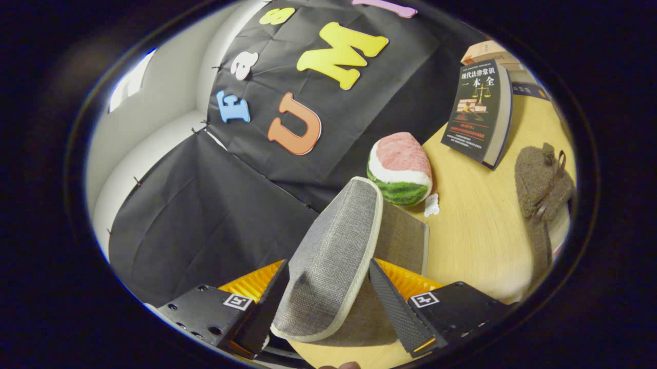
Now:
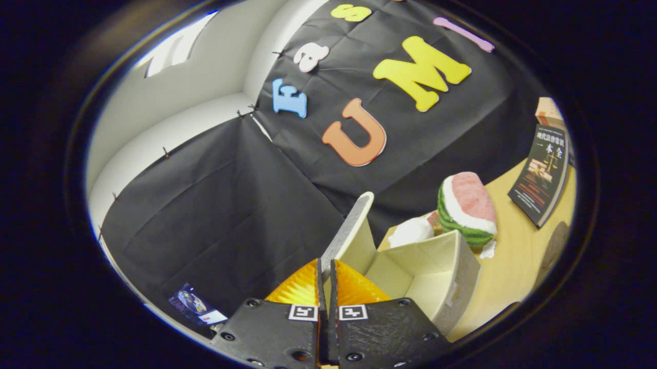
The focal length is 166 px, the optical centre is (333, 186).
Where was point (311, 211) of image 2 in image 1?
[274, 206]
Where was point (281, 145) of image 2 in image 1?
[235, 152]
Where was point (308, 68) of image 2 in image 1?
[243, 76]
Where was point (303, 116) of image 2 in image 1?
[247, 120]
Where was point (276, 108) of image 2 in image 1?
[224, 119]
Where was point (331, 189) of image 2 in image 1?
[287, 182]
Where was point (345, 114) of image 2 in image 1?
[281, 109]
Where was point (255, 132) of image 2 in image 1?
[211, 145]
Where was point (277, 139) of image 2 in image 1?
[231, 146]
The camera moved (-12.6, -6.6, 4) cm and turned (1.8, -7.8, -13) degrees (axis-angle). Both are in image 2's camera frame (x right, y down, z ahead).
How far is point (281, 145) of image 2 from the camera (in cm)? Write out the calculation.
Match in image 1: (235, 152)
Lens distortion: too large to triangulate
Depth ≈ 110.1 cm
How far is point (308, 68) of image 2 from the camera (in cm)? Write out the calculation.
Match in image 1: (243, 76)
Lens distortion: too large to triangulate
Depth ≈ 69.3 cm
